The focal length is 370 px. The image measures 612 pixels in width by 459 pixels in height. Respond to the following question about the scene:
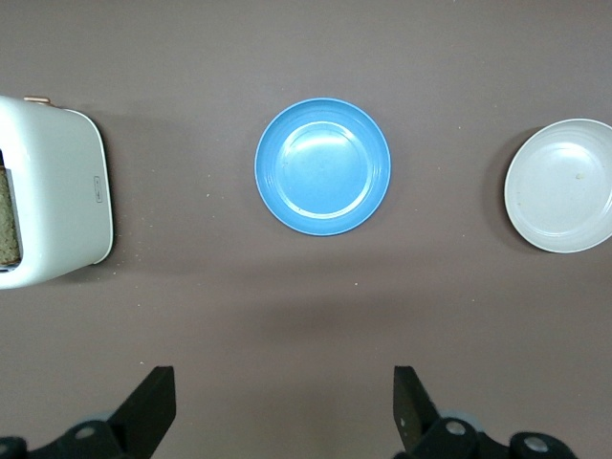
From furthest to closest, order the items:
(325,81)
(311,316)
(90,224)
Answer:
(311,316), (325,81), (90,224)

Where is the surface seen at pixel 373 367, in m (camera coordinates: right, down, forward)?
(0.108, 0.224, 0.618)

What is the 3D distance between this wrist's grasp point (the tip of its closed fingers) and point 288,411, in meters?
0.53

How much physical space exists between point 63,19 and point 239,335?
54.0 cm

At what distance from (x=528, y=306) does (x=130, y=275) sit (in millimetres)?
647

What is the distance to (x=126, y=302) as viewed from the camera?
601 mm

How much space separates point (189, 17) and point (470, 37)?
16.15 inches

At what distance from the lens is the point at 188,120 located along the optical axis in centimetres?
55.6

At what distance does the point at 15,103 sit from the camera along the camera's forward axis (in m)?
0.41

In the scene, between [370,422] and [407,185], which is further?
[370,422]

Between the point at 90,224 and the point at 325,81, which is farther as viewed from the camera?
the point at 325,81

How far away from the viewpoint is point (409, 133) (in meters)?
0.56

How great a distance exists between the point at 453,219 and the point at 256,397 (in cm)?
43.8

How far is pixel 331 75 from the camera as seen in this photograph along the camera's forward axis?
0.55 meters

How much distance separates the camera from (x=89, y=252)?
517mm

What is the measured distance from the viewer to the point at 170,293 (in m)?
0.60

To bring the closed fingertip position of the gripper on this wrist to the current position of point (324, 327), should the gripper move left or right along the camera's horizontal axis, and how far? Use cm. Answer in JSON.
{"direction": "right", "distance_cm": 3.6}

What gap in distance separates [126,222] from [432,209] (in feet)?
1.57

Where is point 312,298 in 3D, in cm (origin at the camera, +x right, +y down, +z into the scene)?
(0.5, 10.5, 59.9)

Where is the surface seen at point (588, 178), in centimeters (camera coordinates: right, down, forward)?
(42.4, -8.4, 55.7)

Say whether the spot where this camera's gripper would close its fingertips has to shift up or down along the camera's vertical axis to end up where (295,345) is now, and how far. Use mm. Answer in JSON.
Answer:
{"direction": "down", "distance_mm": 123}

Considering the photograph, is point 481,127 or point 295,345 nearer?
point 481,127

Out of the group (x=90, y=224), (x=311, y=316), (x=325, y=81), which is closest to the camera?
(x=90, y=224)

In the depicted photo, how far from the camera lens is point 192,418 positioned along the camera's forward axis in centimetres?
63.4

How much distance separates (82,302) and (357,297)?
1.469 ft

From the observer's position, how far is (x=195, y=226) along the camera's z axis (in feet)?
1.91

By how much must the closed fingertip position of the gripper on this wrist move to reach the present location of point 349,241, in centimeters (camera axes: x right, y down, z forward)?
(7.4, -5.0, 42.1)
